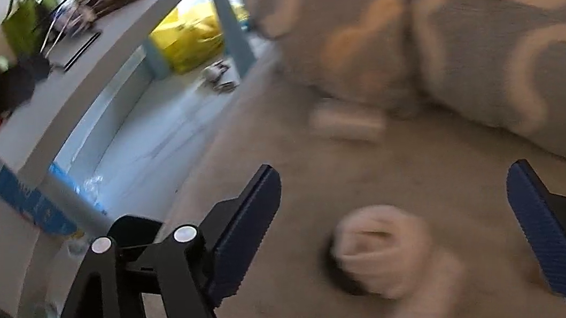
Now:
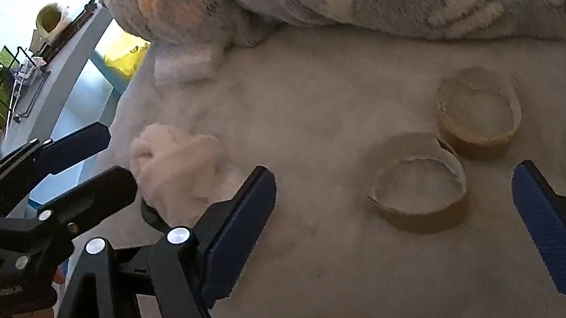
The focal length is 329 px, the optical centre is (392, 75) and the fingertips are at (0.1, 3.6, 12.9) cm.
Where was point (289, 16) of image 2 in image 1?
[475, 117]
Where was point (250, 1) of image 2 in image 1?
[444, 92]
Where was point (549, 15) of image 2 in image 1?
out of view
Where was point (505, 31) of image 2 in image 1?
out of view
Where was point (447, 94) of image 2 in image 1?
out of view
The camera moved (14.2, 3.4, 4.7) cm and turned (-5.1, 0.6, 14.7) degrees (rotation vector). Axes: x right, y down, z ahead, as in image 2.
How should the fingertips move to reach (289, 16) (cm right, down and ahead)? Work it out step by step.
Match in image 1: (475, 117)
Lens distortion: small
Corrected for the turn = (475, 117) rotated by (5.1, -0.6, -14.7) degrees = (475, 66)
Disparity in x = 475 - 289 = 186 px
Pixels from centre = 475 - 392 = 83 px
Depth = (focal length × move right - pixels from centre × move ahead) / disparity = (329 × 14.2 - 83 × 4.7) / 186 = (4671.8 - 390.1) / 186 = 4281.7 / 186 = 23.0 cm
Right of the camera ≈ -7.5 cm
Down from the camera ≈ -4.3 cm
From the fingertips = (right, down, depth) - fingertips = (-7.5, -4.3, 23.0) - (0.1, 3.6, 12.9) = (-7.6, -7.9, 10.1) cm
Would the fingertips close on that exact spot? no
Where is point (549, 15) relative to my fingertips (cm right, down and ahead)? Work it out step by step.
Match in image 1: out of view, so can't triangulate
Depth by eye ≈ 19.2 cm
Right of the camera ≈ 10.1 cm
Down from the camera ≈ -3.8 cm
From the fingertips = (right, down, depth) - fingertips = (10.1, -3.8, 19.2) - (0.1, 3.6, 12.9) = (10.0, -7.4, 6.3) cm
Would the fingertips close on that exact spot? no
